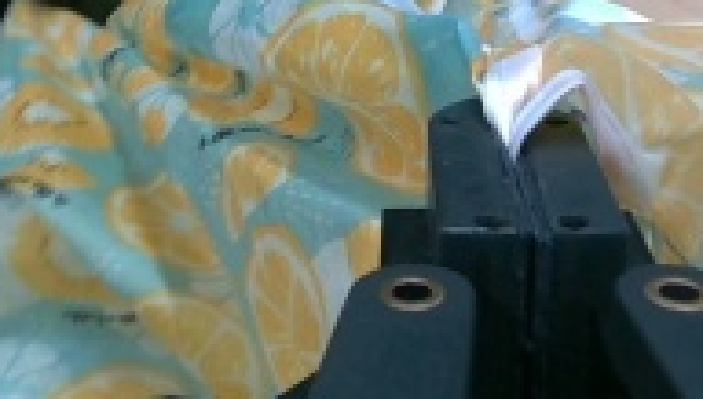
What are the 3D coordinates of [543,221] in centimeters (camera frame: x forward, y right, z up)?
(8.1, 2.0, -0.2)

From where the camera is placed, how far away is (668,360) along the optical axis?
0.06 meters

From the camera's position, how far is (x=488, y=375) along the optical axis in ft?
0.27

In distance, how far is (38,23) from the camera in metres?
0.37

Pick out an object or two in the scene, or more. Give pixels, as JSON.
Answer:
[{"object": "cloth", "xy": [258, 133]}]

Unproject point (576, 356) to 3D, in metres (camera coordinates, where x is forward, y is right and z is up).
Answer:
(0.081, 0.023, -0.016)

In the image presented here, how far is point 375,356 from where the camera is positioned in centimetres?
6.4

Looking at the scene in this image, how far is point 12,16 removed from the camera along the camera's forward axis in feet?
1.21

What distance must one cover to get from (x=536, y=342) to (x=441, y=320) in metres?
0.02

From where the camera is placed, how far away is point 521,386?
0.277 ft

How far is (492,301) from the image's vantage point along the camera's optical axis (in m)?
0.08

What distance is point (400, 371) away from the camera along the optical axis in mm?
62
